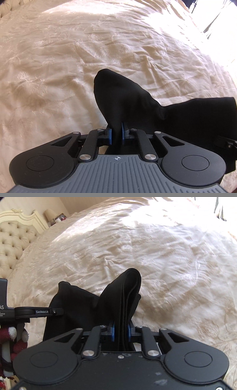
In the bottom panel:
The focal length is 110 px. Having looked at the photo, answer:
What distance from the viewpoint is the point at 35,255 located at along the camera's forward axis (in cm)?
77.6

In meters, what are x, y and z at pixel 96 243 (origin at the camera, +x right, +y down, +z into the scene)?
(-0.119, -0.241, 0.482)

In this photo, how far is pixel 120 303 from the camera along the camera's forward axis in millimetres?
135

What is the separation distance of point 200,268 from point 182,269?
0.064 m

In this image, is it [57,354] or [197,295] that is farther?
[197,295]

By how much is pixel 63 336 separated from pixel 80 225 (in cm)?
100.6

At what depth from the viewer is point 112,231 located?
500 mm

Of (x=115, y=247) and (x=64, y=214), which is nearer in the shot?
(x=115, y=247)

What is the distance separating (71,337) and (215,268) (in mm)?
382

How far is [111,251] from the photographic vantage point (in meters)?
0.417

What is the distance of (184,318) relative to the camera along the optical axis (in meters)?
0.215

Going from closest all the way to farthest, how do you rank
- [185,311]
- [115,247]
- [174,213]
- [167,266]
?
[185,311]
[167,266]
[115,247]
[174,213]

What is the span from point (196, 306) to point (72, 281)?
0.422 metres

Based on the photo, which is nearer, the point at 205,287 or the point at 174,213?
the point at 205,287

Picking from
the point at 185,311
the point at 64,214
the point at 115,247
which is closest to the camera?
the point at 185,311

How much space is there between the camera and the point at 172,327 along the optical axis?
217mm

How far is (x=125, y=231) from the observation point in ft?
1.534

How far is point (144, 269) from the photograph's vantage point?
1.056 ft

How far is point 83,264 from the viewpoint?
0.434 m

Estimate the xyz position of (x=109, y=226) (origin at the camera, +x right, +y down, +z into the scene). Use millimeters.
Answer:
(-67, -379, 540)

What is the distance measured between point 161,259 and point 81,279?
11.38 inches

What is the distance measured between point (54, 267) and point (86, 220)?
0.651 meters

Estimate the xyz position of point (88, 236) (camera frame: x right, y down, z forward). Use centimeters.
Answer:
(-19.7, -34.1, 56.7)
